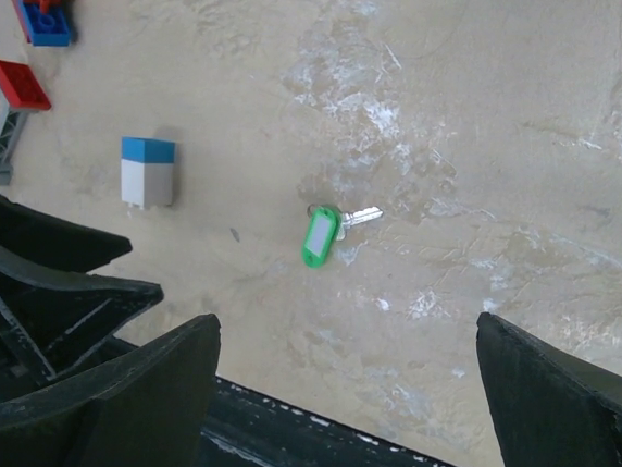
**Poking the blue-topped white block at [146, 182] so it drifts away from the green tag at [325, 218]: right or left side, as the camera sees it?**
right

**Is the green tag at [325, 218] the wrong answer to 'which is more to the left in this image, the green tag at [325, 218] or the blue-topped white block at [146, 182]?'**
yes

